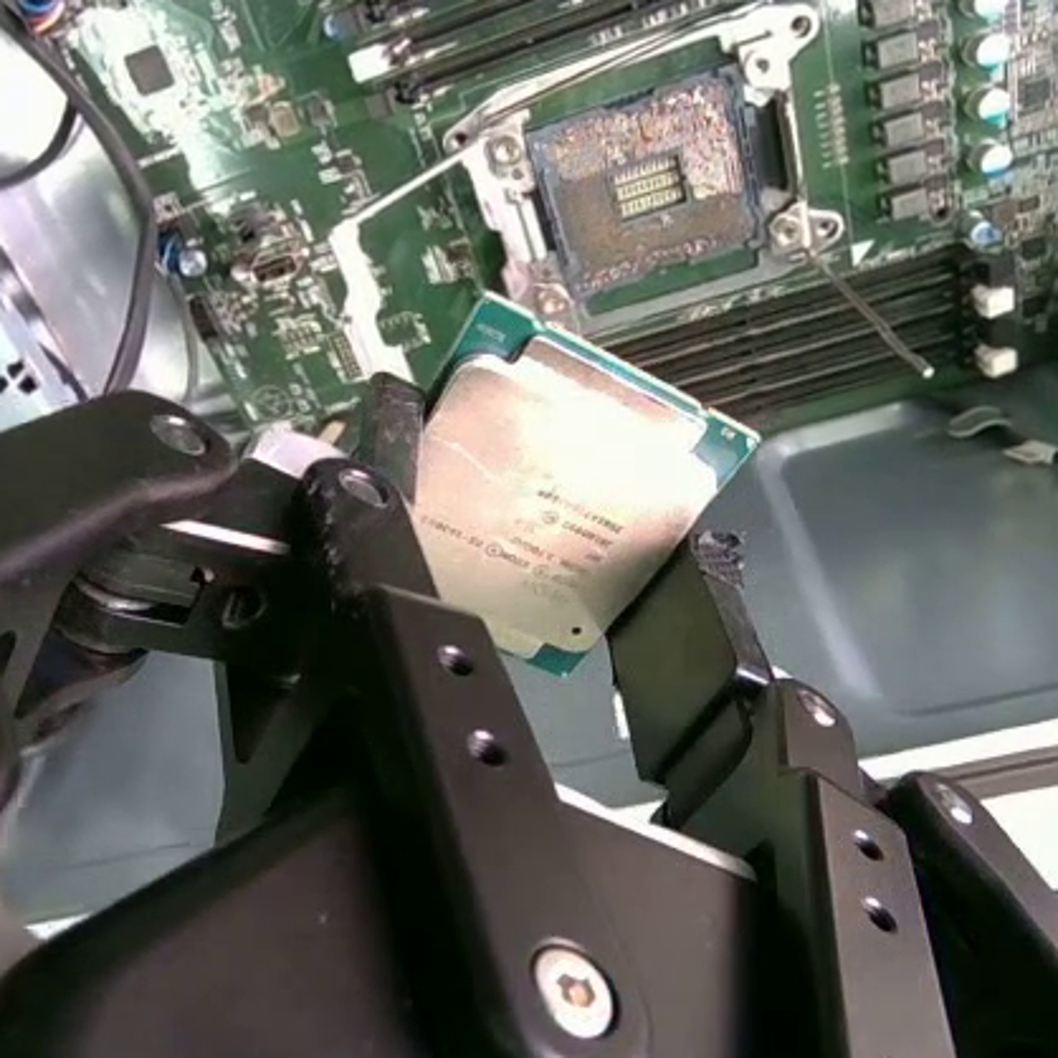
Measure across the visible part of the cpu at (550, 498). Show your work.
Physical size ≈ 4.2 cm
Edges: (423, 430), (667, 560)
Apparent size = √((667 − 423)² + (560 − 430)²) = 276 px
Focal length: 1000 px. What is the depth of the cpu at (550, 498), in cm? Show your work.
Distance = focal length × physical size ÷ apparent size = 1000 × 4.2 ÷ 276 = 15.2 cm
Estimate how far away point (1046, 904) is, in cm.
10.2
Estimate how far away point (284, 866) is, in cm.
6.9
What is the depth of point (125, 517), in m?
0.093
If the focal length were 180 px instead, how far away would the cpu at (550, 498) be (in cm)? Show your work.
Distance = focal length × physical size ÷ apparent size = 180 × 4.2 ÷ 276 = 2.7 cm
